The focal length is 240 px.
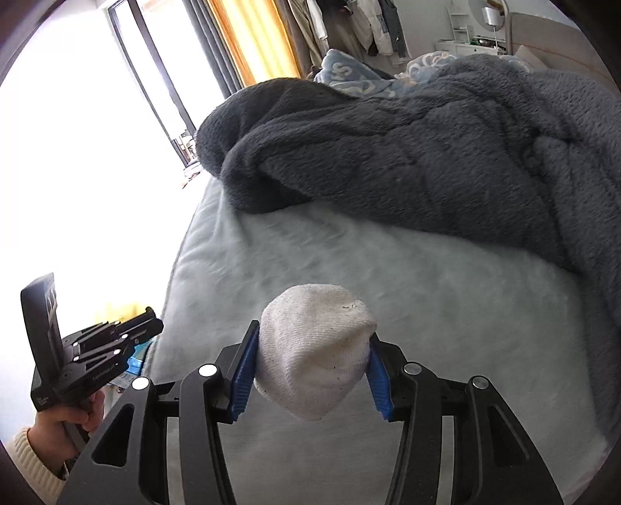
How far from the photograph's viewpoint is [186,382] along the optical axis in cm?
6.6

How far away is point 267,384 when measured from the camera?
0.093 meters

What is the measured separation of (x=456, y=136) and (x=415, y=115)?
69 millimetres

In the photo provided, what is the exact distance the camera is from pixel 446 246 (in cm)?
21.8

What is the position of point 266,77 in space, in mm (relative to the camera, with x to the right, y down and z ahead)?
(-328, -1354, 1352)

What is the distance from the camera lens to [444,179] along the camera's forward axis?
0.643 ft

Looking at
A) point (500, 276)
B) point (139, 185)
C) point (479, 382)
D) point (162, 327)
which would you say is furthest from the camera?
point (139, 185)

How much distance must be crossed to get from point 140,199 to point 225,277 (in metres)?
1.592

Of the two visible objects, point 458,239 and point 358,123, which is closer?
point 458,239

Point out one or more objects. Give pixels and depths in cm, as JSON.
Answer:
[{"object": "white sock ball", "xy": [315, 356], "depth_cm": 8.8}, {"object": "pale bed sheet", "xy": [446, 311], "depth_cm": 17.2}, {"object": "dark grey blanket", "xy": [408, 155], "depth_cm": 22.5}]

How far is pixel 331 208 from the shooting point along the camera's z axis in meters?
0.311

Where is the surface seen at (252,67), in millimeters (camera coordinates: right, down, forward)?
(-429, -1428, 1278)

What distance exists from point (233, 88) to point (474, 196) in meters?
1.862

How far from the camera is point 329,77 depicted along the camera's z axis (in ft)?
1.653

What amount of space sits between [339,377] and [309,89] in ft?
1.262

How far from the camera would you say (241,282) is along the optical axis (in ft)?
0.816

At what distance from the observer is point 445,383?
7.0 cm

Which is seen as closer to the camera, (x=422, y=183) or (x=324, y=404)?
(x=324, y=404)
